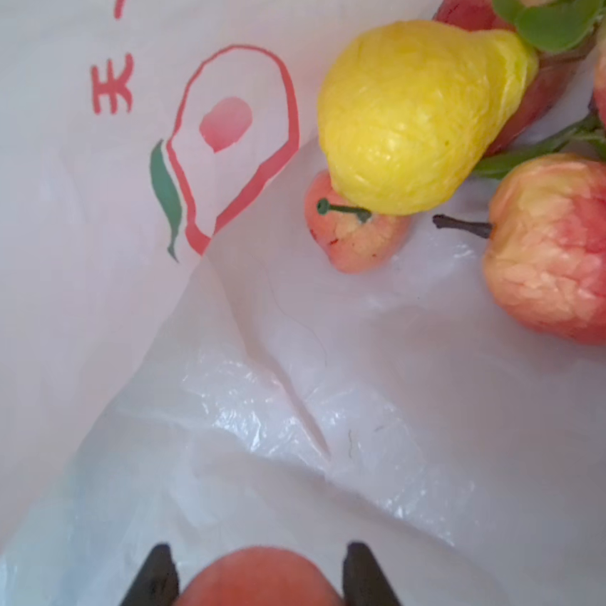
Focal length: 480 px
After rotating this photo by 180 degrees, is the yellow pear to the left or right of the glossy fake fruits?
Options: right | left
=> right
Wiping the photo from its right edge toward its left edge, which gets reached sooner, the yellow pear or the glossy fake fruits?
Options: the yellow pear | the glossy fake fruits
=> the glossy fake fruits
